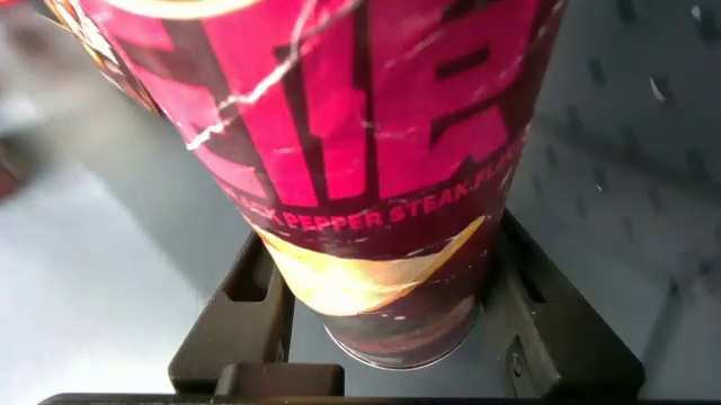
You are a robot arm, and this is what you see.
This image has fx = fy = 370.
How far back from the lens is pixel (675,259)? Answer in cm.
18.8cm
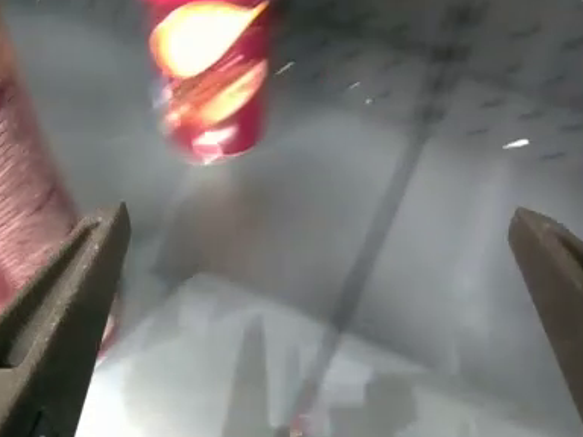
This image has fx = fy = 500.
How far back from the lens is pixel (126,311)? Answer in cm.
27.4cm
